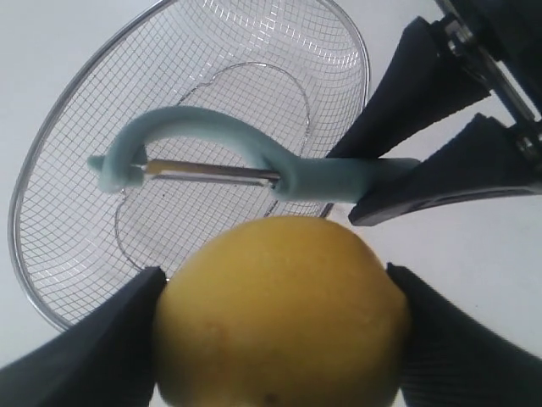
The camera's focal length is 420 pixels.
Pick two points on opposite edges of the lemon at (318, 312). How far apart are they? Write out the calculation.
Real span ≈ 5.7 cm
Edge pixels: (156, 312), (408, 312)
Apparent span = 408 - 156 = 252 px
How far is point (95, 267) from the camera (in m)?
0.324
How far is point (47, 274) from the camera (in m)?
0.286
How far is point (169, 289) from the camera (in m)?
0.097
